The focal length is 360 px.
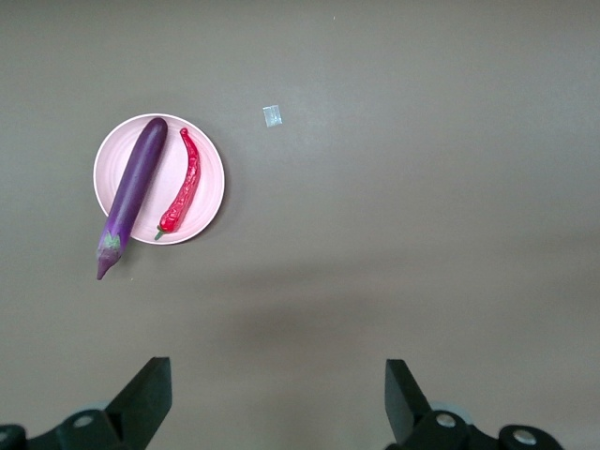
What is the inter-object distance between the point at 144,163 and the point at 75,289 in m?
0.249

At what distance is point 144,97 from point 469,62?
1.658 feet

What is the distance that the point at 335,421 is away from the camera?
631mm

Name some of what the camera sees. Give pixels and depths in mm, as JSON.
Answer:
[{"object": "chili", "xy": [183, 187], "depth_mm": 559}, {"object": "eggplant", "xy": [132, 197], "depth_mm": 527}]

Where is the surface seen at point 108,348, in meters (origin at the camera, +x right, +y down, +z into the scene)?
(-0.326, 0.200, 0.603)

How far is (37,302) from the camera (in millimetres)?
590

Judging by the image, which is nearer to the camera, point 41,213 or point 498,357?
point 41,213

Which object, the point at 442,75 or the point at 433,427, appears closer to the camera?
the point at 433,427

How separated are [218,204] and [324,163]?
0.582 ft

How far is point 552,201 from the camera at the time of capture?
59.1cm

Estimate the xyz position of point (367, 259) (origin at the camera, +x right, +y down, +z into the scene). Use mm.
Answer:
(105, 49, 596)

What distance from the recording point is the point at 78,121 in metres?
0.557

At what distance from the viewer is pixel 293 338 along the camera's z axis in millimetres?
610

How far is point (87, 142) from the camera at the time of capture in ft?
1.842

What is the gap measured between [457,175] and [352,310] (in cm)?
27.7

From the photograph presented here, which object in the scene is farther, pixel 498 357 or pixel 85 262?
pixel 498 357

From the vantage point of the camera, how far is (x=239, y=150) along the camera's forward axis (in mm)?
570

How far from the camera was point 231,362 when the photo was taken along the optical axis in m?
0.612
